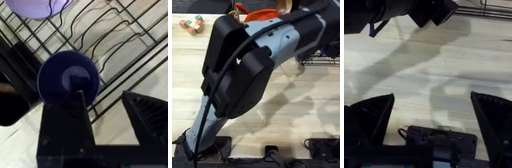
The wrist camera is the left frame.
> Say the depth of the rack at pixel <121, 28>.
about 32 centimeters
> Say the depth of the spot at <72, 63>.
about 26 centimeters
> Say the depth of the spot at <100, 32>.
about 32 centimeters
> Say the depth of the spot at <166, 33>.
about 32 centimeters
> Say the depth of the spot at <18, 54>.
about 27 centimeters
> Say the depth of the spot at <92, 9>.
about 32 centimeters
